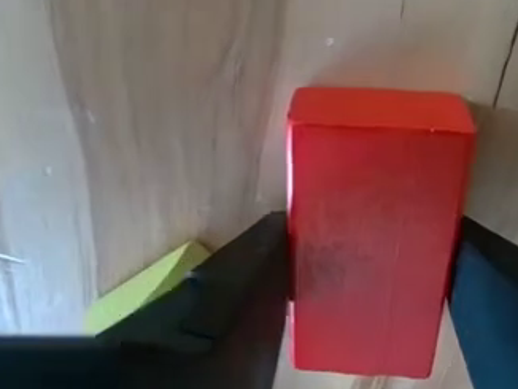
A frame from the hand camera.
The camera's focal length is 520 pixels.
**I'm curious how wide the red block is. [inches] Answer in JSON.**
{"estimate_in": 1.2}

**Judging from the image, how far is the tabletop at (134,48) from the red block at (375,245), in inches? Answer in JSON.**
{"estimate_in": 2.2}

